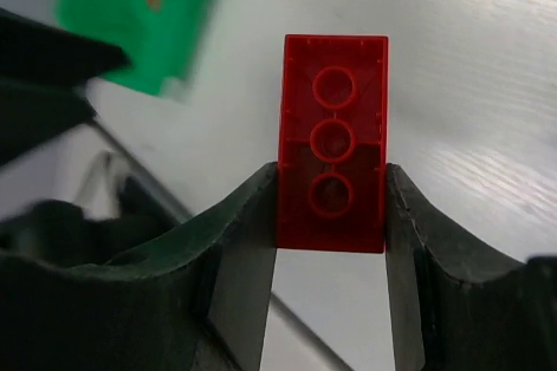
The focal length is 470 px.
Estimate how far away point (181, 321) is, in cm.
6.1
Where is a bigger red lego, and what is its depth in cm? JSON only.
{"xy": [332, 136], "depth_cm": 13.9}
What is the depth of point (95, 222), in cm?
45.9
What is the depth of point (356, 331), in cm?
33.0
